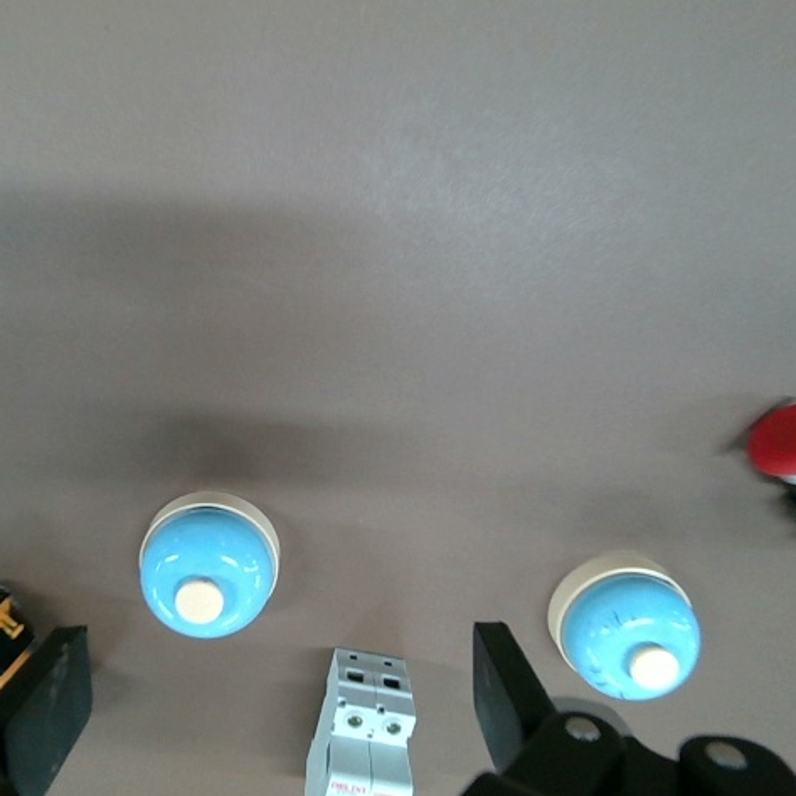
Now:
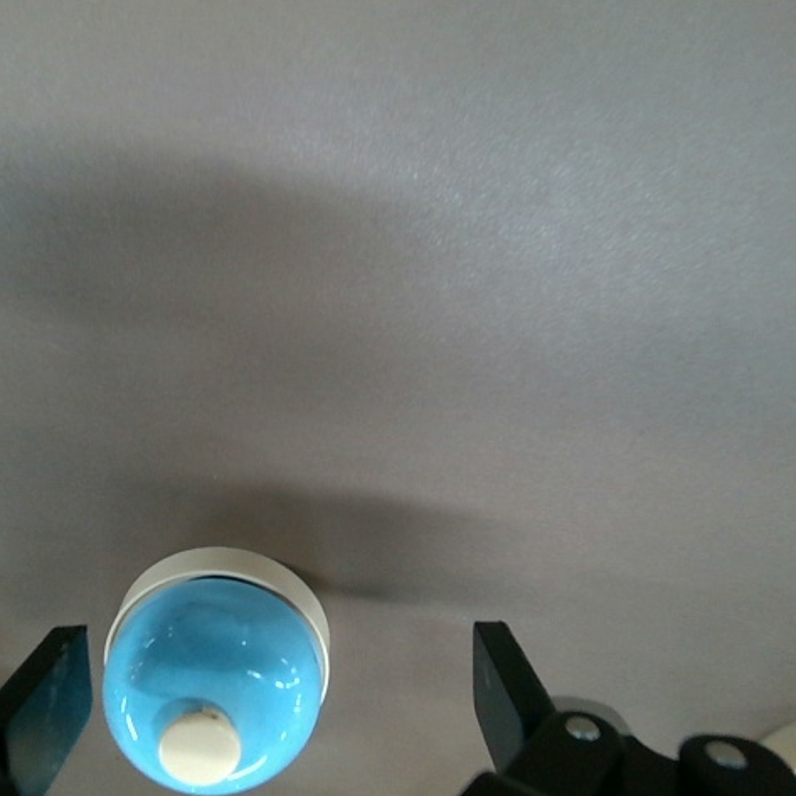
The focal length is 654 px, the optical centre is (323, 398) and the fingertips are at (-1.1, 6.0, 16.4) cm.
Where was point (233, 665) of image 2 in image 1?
[216, 557]
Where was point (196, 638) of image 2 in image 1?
[192, 543]
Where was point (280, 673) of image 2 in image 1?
[246, 563]
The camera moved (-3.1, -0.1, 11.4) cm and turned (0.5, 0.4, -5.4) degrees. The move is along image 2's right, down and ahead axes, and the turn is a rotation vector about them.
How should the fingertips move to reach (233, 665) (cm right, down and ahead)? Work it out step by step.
In image 1: (216, 557)
Lens distortion: small
Without the rotation = (216, 557) rotated by (-0.5, -0.4, 5.4) degrees = (196, 552)
Disparity in y = 552 - 665 = -113 px
Pixels from centre = 552 - 398 = 154 px
Depth = (focal length · move down - pixels from centre · move ahead) / disparity = (654 · (-0.1) - 154 · 11.4) / (-113) = (-65.4 - 1755.6) / (-113) = -1821 / (-113) = 16.1 cm
Right of the camera = (x - centre x) · depth / focal length = (233 - 323) · 16.1 / 654 = -2.2 cm
Down from the camera = (y - centre y) · depth / focal length = (665 - 398) · 16.1 / 654 = 6.6 cm
Offset = (right, down, depth) - fingertips = (-2.2, 6.6, 16.1) - (-1.1, 6.0, 16.4) = (-1.1, 0.6, -0.3) cm
Between the fingers? yes
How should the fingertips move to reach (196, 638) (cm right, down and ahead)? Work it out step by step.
In image 1: (192, 543)
Lens distortion: small
Without the rotation = (192, 543) rotated by (-0.5, -0.4, 5.4) degrees = (174, 536)
Disparity in y = 536 - 638 = -102 px
Pixels from centre = 536 - 398 = 138 px
Depth = (focal length · move down - pixels from centre · move ahead) / disparity = (654 · (-0.1) - 138 · 11.4) / (-102) = (-65.4 - 1573.2) / (-102) = -1638.6 / (-102) = 16.1 cm
Right of the camera = (x - centre x) · depth / focal length = (196 - 323) · 16.1 / 654 = -3.1 cm
Down from the camera = (y - centre y) · depth / focal length = (638 - 398) · 16.1 / 654 = 5.9 cm
Offset = (right, down, depth) - fingertips = (-3.1, 5.9, 16.1) - (-1.1, 6.0, 16.4) = (-2.0, -0.1, -0.3) cm
Between the fingers? maybe
